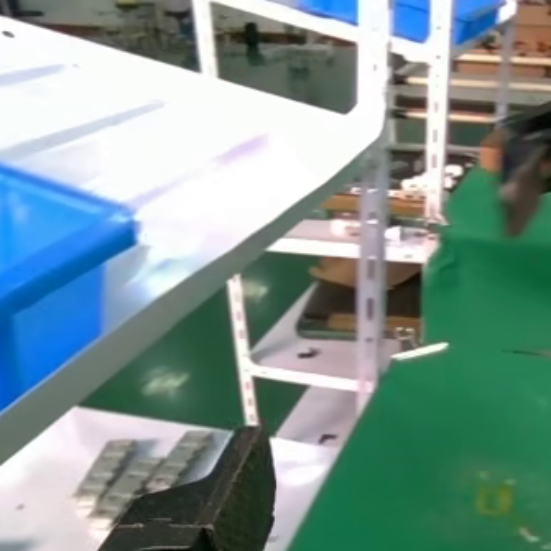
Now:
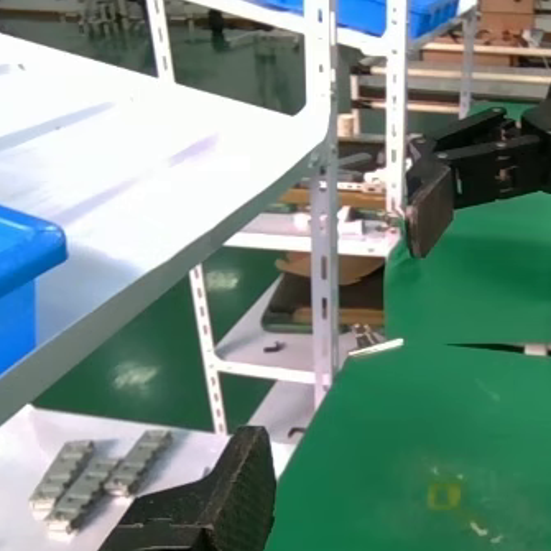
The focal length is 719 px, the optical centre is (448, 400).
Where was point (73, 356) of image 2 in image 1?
[132, 349]
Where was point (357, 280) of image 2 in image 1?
[392, 287]
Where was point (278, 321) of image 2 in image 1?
[313, 327]
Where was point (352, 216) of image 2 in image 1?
[390, 222]
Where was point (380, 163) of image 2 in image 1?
[418, 170]
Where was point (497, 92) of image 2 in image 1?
[531, 102]
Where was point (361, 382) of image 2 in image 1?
[406, 385]
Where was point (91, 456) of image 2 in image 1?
[133, 455]
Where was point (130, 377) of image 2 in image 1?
[164, 381]
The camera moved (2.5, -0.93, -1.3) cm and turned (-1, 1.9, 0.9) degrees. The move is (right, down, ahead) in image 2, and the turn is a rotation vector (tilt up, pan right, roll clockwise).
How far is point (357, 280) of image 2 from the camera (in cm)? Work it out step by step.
Same point in image 1: (392, 287)
Lens distortion: small
Without the rotation = (392, 287) rotated by (1, -1.9, -0.9) degrees = (366, 275)
Parallax in x = 366 − 357 = 9 px, too small to triangulate
Depth ≈ 200.8 cm
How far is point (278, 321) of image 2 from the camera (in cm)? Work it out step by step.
Same point in image 1: (313, 327)
Lens distortion: small
Without the rotation = (313, 327) rotated by (1, -1.9, -0.9) degrees = (287, 316)
Parallax in x = 287 − 278 = 9 px, too small to triangulate
Depth ≈ 199.1 cm
